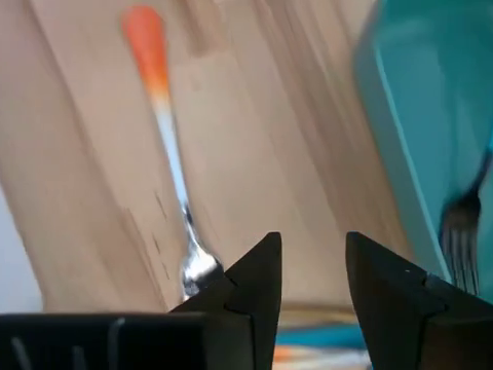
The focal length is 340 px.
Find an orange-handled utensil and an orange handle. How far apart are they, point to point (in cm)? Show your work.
Orange-handled utensil: pixel (201, 267), depth ~ 18.7 cm
Orange handle: pixel (142, 20), depth ~ 18.5 cm
Offset in the image plane ~ 14.2 cm
Depth offset = 18.7 - 18.5 = 0.2 cm
Distance = sqrt(offset in the image plane**2 + depth offset**2) = sqrt(14.2**2 + 0.2**2) = 14.2 cm
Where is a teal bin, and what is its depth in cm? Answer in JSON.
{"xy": [431, 51], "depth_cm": 21.2}
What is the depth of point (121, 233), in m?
0.182
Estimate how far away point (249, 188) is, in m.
0.194
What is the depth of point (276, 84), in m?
0.199
